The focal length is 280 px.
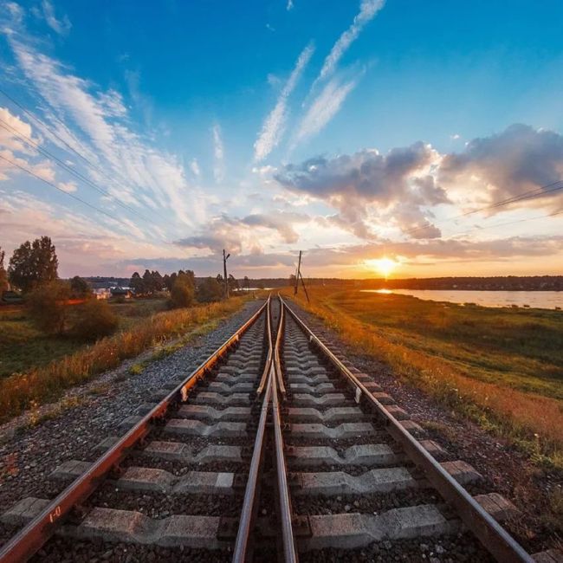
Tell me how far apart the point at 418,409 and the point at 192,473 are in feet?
12.9

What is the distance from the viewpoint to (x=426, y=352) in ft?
53.2

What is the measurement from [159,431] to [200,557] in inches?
79.9

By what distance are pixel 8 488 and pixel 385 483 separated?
3920 mm

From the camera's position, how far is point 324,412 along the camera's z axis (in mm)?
4477

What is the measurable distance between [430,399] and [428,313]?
3448 cm

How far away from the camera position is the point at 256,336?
35.4 ft

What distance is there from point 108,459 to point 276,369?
3466mm

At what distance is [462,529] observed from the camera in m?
2.38

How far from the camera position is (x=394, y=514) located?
98.3 inches

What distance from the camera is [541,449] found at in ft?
12.7

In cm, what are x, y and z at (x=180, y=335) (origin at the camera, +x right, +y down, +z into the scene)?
(-431, 231, 1209)

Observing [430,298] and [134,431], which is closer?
[134,431]

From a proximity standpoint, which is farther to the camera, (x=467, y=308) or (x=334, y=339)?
(x=467, y=308)

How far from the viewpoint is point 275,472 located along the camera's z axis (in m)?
2.84

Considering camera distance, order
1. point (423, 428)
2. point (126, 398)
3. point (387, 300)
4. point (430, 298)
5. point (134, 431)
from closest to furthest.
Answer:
point (134, 431)
point (423, 428)
point (126, 398)
point (387, 300)
point (430, 298)

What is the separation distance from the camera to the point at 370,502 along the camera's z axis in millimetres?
2672

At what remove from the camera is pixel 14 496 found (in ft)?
9.29

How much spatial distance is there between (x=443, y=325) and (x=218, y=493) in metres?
30.9

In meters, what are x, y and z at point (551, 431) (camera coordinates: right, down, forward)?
(4.18, 2.33, 4.38)

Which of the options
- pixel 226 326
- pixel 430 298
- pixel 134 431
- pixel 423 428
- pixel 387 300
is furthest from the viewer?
pixel 430 298

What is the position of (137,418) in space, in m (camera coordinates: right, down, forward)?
(-2.18, 2.08, 4.28)

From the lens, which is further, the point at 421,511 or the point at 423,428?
the point at 423,428
